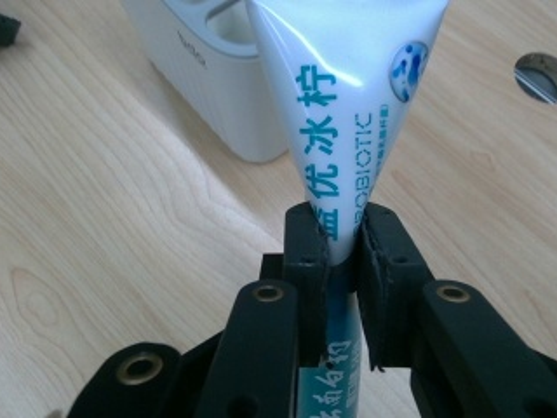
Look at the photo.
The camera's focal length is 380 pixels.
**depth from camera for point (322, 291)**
About 7.9 cm.

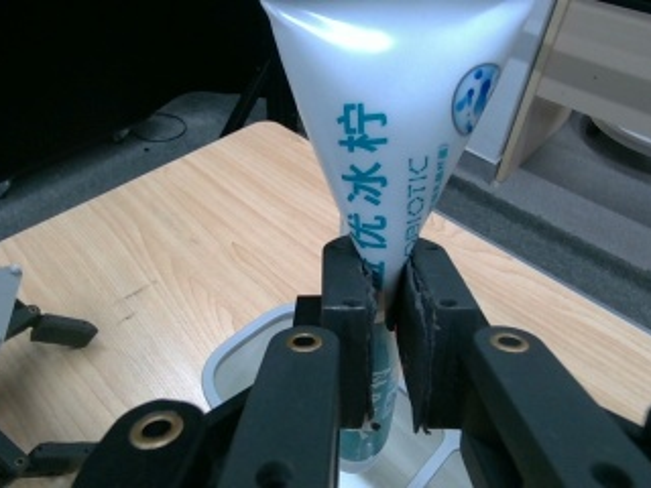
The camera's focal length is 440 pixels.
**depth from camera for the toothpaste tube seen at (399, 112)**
About 6.3 cm.

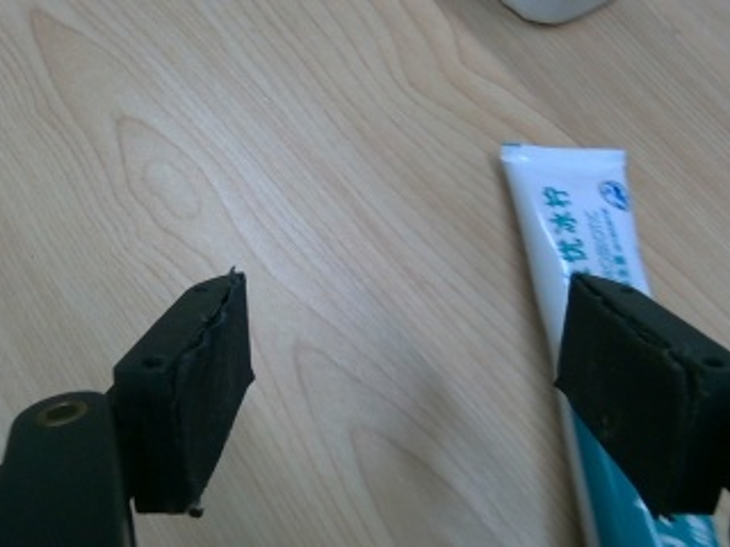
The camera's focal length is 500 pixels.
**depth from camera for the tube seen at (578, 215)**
About 15.9 cm.

